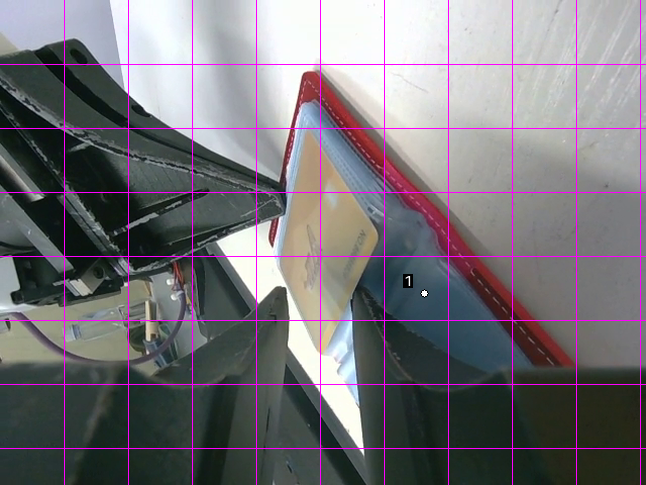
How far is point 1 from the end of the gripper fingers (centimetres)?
~4.2 cm
